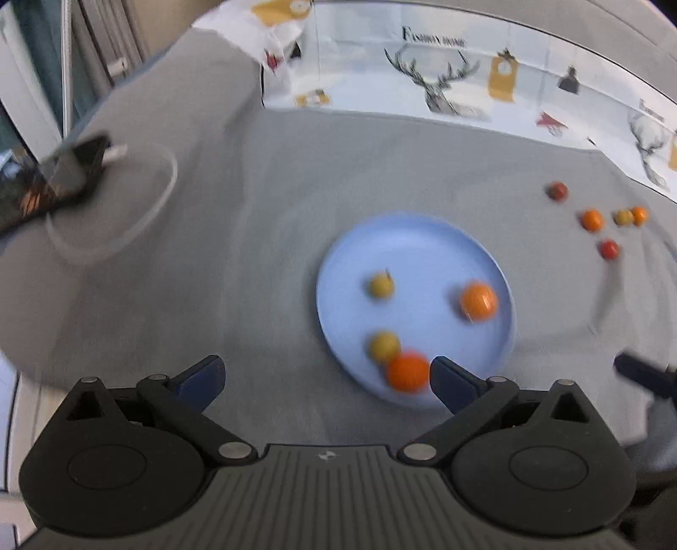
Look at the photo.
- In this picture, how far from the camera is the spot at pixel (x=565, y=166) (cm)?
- 41.1 cm
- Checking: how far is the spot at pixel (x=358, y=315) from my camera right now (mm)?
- 291 mm
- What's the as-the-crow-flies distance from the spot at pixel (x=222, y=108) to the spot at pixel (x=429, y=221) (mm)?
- 267 mm
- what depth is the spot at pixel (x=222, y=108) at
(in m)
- 0.306 m
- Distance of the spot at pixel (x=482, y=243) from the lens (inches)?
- 13.4 in
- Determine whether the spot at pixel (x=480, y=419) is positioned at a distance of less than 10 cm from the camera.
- Yes
